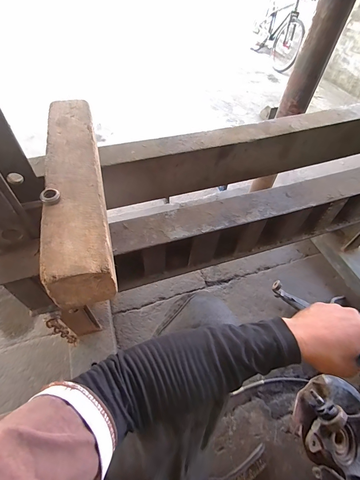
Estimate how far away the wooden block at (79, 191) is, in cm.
40.5
